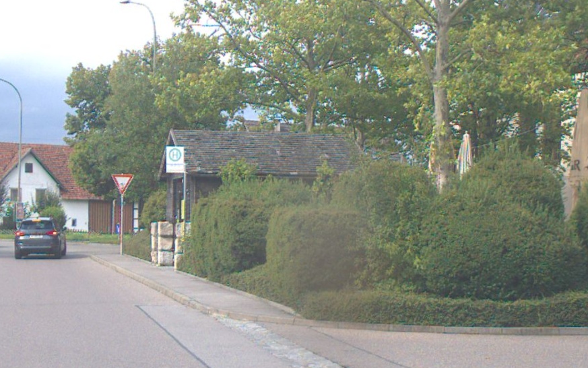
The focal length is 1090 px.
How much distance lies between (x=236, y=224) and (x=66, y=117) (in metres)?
39.7

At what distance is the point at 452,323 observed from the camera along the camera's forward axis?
50.6 feet

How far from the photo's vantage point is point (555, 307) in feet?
50.3

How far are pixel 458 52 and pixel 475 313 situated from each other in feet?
37.7

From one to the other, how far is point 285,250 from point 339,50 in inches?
1000

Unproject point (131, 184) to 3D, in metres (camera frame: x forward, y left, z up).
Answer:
(41.37, 6.21, 0.00)

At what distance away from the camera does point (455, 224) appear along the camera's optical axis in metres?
15.4

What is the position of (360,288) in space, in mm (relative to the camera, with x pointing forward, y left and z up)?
(16464, -997, -1509)

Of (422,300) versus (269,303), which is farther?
(269,303)

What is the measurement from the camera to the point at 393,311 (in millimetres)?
15638

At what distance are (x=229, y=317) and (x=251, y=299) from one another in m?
2.11

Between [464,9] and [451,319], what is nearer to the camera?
[451,319]

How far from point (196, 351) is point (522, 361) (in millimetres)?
3765

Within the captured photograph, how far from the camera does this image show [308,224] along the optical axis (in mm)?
16640

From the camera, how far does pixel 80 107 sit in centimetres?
6028

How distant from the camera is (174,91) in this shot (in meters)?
38.3

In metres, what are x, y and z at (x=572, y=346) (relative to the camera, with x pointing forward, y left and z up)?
(13.69, -3.43, -1.92)

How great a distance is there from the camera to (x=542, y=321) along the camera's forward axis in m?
15.3

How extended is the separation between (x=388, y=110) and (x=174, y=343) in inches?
1043

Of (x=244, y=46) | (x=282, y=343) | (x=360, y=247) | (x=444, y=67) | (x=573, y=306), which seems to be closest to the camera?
(x=282, y=343)

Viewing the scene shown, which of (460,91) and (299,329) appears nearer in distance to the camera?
(299,329)

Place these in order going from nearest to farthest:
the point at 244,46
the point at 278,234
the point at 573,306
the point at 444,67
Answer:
the point at 573,306 → the point at 278,234 → the point at 444,67 → the point at 244,46

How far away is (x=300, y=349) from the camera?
13.4 metres
